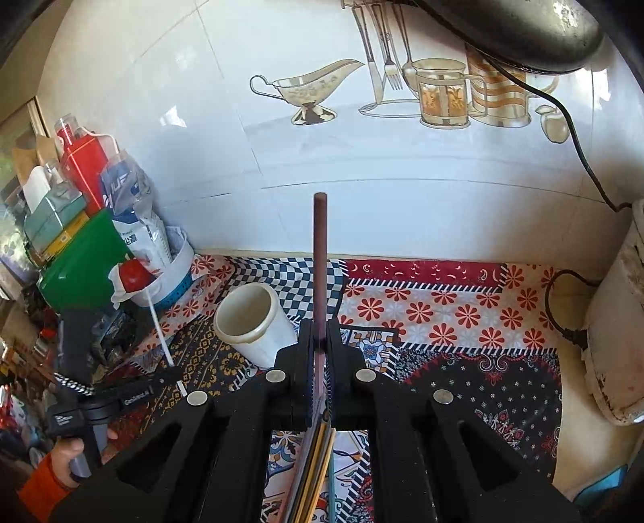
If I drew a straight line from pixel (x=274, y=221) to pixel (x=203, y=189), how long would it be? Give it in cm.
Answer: 15
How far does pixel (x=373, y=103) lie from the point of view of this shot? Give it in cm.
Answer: 21
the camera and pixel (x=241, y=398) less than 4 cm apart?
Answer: No.
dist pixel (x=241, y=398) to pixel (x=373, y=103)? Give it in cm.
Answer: 27
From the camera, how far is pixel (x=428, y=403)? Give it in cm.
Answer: 6
